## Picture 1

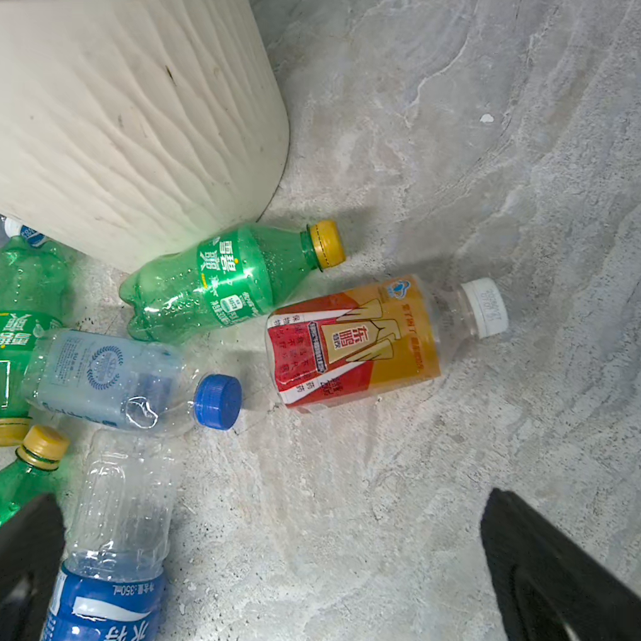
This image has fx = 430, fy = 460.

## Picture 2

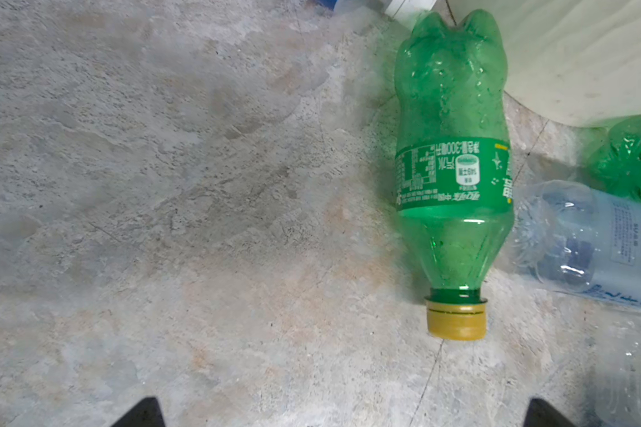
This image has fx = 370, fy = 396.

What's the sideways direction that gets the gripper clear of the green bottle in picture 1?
right
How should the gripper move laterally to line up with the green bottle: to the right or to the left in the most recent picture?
right
